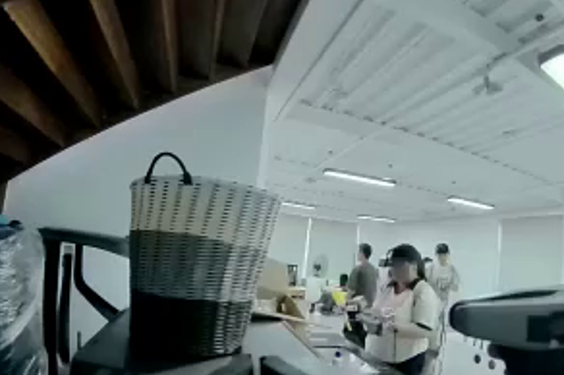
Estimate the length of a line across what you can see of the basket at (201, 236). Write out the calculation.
True size ≈ 34.1 cm
Edges: (129, 247), (258, 281)
Apparent size = √((258 − 129)² + (281 − 247)²) = 133 px
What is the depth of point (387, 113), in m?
2.85
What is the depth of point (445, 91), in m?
2.24
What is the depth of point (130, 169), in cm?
192.1
